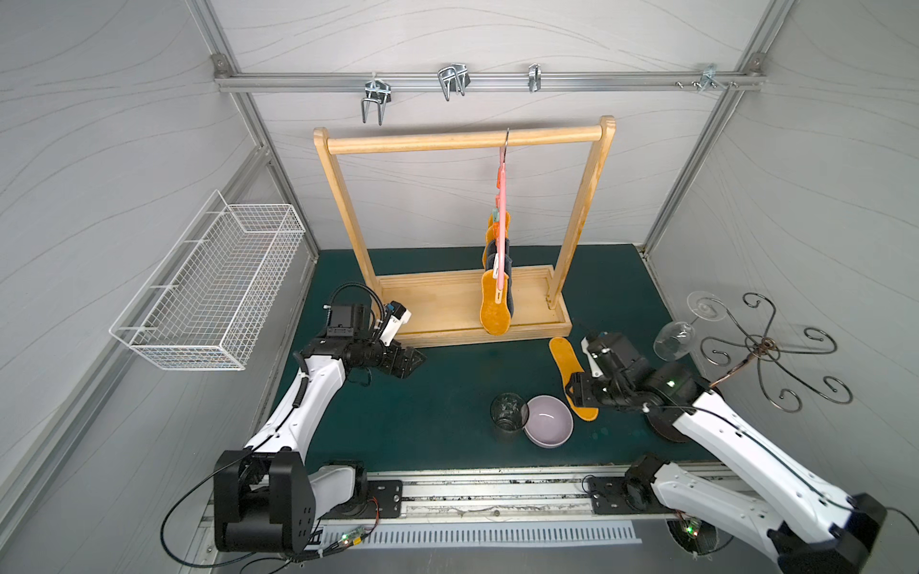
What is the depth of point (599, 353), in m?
0.59
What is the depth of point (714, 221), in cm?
94.3
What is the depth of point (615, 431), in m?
0.85
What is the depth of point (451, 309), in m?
1.10
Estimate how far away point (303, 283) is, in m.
1.20
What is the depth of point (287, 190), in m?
1.04
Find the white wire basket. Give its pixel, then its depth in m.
(240, 257), 0.776 m
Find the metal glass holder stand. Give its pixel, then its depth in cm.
(764, 348), 63.1 cm
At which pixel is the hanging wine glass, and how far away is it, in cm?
(706, 305), 68.0 cm
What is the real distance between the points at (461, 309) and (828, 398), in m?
0.82
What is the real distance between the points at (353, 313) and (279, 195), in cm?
59.1
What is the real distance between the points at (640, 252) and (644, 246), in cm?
2.6
